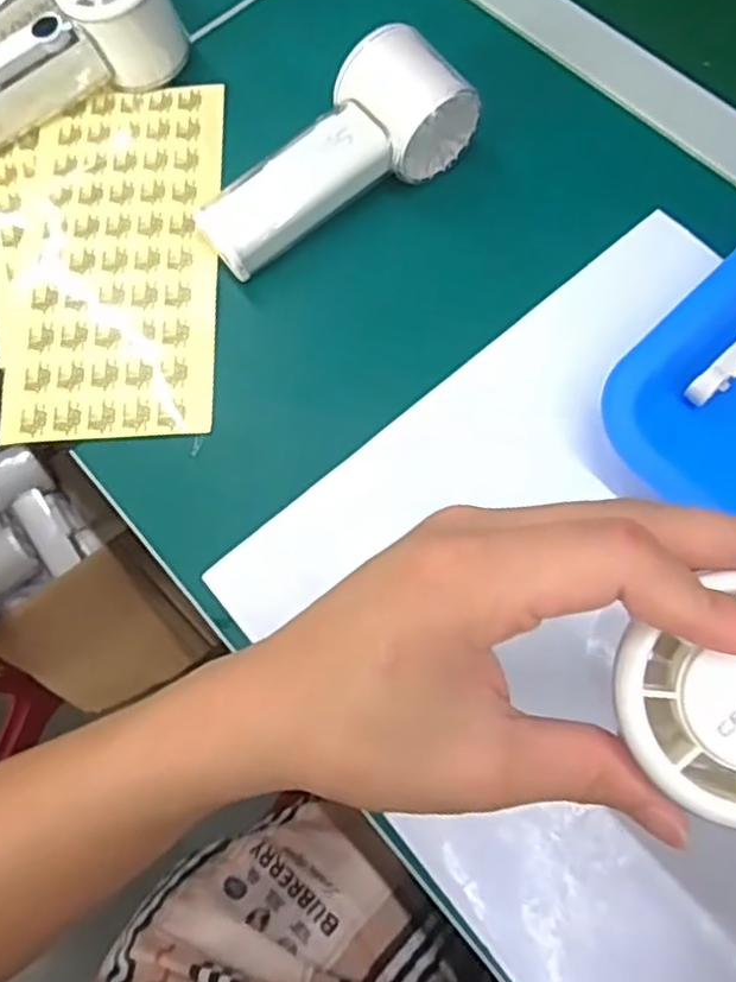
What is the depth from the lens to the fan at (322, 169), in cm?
39.7
